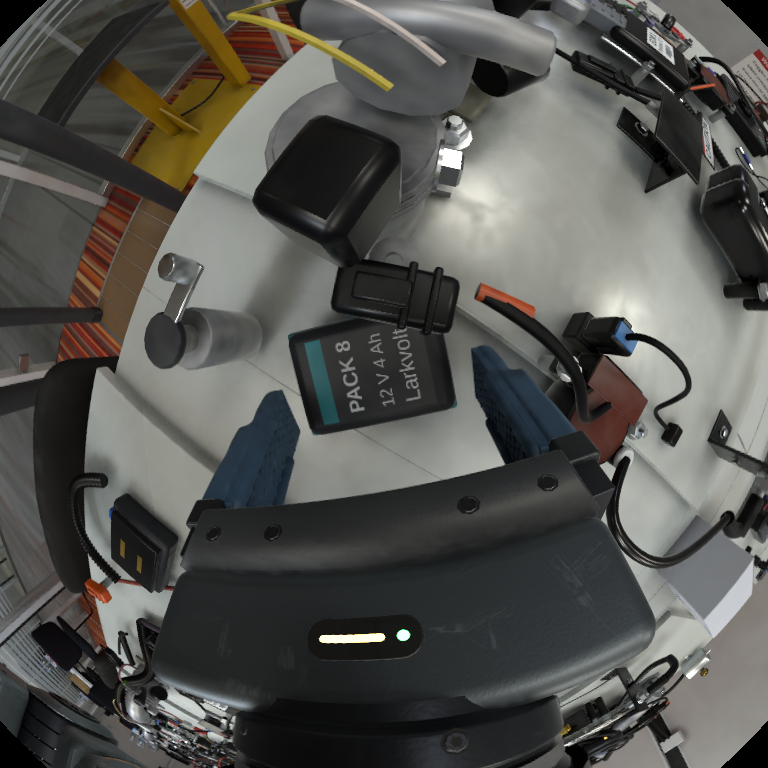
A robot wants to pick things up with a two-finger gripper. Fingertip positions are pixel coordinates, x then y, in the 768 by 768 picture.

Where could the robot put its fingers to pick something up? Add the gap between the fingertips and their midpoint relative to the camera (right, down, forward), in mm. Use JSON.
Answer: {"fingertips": [[155, 304], [224, 326]], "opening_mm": 47, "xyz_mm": [-93, -33, 122]}

